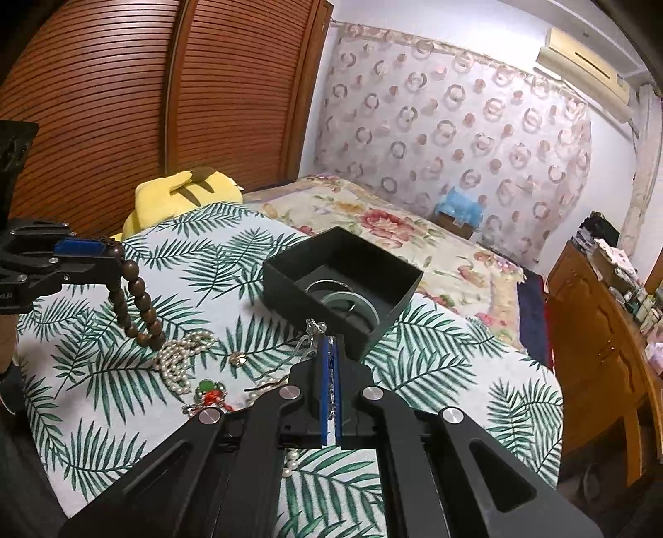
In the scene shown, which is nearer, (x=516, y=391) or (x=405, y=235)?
(x=516, y=391)

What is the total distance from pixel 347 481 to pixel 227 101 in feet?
3.853

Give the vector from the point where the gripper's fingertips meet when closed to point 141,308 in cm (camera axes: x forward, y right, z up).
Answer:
(1.3, -13.3, 1.6)

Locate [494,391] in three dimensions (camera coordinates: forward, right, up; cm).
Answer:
(22.7, 18.8, -12.9)

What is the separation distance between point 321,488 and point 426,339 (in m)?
0.199

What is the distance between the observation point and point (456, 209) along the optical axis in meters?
1.768

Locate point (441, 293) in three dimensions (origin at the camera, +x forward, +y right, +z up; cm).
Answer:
(83.8, 39.1, -4.9)

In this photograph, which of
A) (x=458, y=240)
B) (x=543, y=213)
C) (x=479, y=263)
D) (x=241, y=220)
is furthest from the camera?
(x=543, y=213)

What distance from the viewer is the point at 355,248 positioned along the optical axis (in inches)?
12.76

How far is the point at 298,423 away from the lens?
69 millimetres

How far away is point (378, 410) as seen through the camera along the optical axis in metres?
0.072

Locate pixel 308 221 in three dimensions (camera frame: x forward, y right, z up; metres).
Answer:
(1.056, -0.091, 0.245)

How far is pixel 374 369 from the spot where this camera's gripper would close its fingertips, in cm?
12.8

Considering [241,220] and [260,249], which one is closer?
[260,249]

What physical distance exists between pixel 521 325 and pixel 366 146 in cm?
181.5

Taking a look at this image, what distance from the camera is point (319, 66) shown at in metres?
1.669

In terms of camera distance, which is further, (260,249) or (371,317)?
(260,249)

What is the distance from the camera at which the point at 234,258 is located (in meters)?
0.334

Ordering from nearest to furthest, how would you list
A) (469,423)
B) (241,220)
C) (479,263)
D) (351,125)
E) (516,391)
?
1. (469,423)
2. (516,391)
3. (241,220)
4. (479,263)
5. (351,125)

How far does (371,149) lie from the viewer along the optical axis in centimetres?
194.4

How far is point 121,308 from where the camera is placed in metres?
0.136

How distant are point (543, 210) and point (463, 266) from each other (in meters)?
1.211

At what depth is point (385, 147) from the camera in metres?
1.886

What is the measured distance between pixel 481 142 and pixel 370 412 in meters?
2.118

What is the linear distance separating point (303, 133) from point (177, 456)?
2383 mm

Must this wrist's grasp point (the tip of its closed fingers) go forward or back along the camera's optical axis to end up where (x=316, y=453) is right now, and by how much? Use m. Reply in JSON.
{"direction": "forward", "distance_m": 0.036}

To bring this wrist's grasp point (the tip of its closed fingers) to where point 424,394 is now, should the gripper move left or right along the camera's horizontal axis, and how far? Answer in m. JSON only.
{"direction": "right", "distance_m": 0.092}
